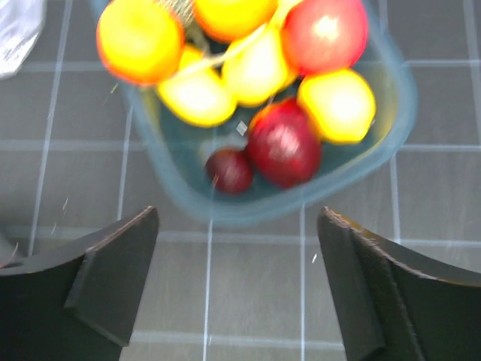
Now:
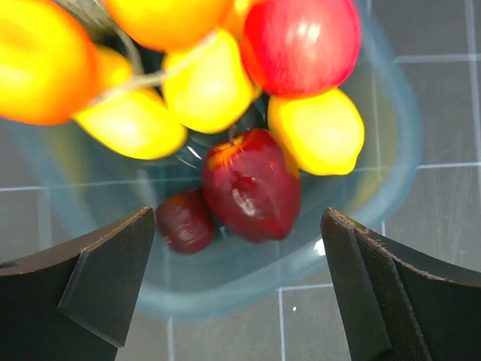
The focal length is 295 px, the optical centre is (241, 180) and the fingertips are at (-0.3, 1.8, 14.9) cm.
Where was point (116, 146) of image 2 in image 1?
[185, 111]
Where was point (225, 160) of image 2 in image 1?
[263, 117]
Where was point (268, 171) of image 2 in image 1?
[294, 126]
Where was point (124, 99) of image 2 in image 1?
[194, 76]
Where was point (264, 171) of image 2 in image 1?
[291, 126]
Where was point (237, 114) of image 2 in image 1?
[275, 91]
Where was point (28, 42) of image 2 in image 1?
[149, 25]
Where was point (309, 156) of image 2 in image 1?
[327, 121]
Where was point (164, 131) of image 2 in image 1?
[219, 103]
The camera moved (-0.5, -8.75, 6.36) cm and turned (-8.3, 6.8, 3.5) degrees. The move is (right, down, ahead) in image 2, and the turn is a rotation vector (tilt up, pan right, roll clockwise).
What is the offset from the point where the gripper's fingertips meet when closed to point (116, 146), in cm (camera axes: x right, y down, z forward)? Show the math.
In image 1: (185, 111)
Lens distortion: small
Corrected for the turn = (185, 111) rotated by (8.3, -6.8, -3.5) degrees = (138, 66)
Disparity in y = 66 - 146 = -80 px
Pixels from centre = 66 - 180 = -114 px
Depth = (focal length * move down - pixels from centre * move ahead) / disparity = (295 * (-8.75) - (-114) * 6.36) / (-80) = (-2581.25 - (-725.04)) / (-80) = -1856.21 / (-80) = 23.2 cm
Right of the camera = (x - centre x) * depth / focal length = (116 - 241) * 23.2 / 295 = -9.8 cm
Down from the camera = (y - centre y) * depth / focal length = (146 - 180) * 23.2 / 295 = -2.7 cm
From the fingertips = (right, down, depth) - fingertips = (-9.8, -2.7, 23.2) - (-0.3, 1.8, 14.9) = (-9.5, -4.5, 8.3) cm
Is that point where the fingertips would close? no
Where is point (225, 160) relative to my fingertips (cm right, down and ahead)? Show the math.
In image 1: (263, 117)
Lens distortion: small
Corrected for the turn = (263, 117) rotated by (8.3, -6.8, -3.5) degrees = (223, 70)
Disparity in y = 70 - 160 = -90 px
Pixels from centre = 70 - 180 = -110 px
Depth = (focal length * move down - pixels from centre * move ahead) / disparity = (295 * (-8.75) - (-110) * 6.36) / (-90) = (-2581.25 - (-699.6)) / (-90) = -1881.65 / (-90) = 20.9 cm
Right of the camera = (x - centre x) * depth / focal length = (225 - 241) * 20.9 / 295 = -1.1 cm
Down from the camera = (y - centre y) * depth / focal length = (160 - 180) * 20.9 / 295 = -1.4 cm
From the fingertips = (right, down, depth) - fingertips = (-1.1, -1.4, 20.9) - (-0.3, 1.8, 14.9) = (-0.8, -3.2, 6.0) cm
Is that point where the fingertips would close? no
